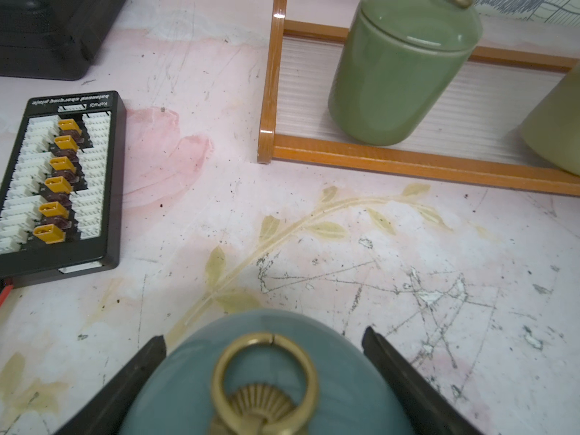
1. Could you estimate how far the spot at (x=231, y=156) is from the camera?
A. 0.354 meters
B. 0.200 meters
B
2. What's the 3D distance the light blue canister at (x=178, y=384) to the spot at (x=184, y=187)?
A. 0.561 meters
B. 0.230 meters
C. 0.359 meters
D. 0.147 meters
D
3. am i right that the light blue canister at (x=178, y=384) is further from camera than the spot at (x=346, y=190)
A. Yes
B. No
B
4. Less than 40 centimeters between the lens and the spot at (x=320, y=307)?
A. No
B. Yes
B
